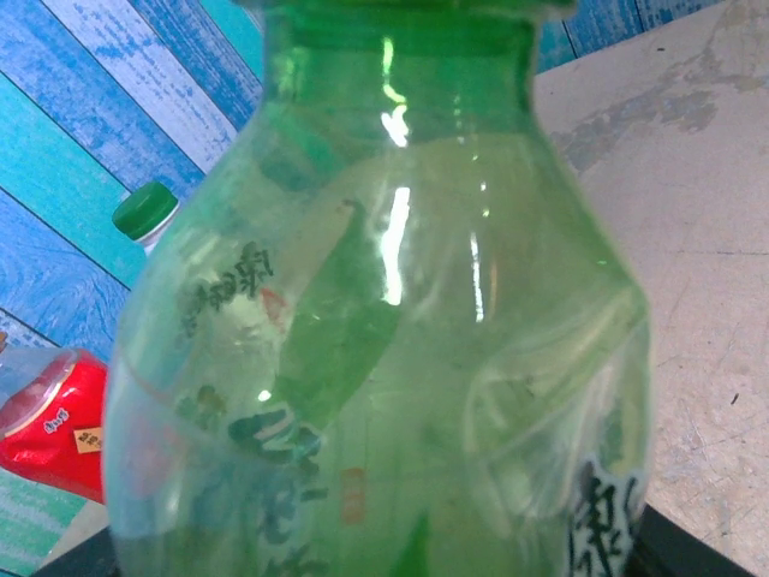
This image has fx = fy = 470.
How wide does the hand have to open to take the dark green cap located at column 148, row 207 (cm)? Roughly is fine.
4 centimeters
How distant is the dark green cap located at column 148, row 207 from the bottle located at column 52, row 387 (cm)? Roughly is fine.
13 centimeters
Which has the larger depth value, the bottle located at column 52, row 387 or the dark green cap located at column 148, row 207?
the dark green cap
